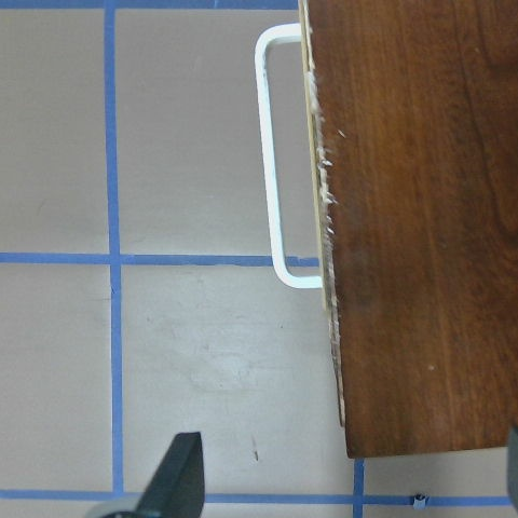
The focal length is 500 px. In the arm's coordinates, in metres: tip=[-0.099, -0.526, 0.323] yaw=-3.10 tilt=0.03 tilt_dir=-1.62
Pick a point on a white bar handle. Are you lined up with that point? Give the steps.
White bar handle: pixel (286, 32)
Going straight down, the gripper lands at: (334, 348)
Error right in the picture: about -0.026 m
Error up in the picture: about 0.192 m
Picture right, in the arm's axes = (cos(yaw), sin(yaw)) = (cos(-3.10), sin(-3.10)) = (-0.999, -0.042)
Picture up, in the arm's axes = (-sin(yaw), cos(yaw)) = (0.042, -0.999)
Move = error right * picture right + error up * picture up = -0.026 * (-0.999, -0.042) + 0.192 * (0.042, -0.999) = (0.034, -0.191) m
Target = tip + move = (-0.099, -0.526) + (0.034, -0.191) = (-0.065, -0.717) m
Length of the move = sqrt(0.034^2 + (-0.191)^2) = 0.194 m
Lined up (within 0.02 m)? 0.194 >= 0.02, so no
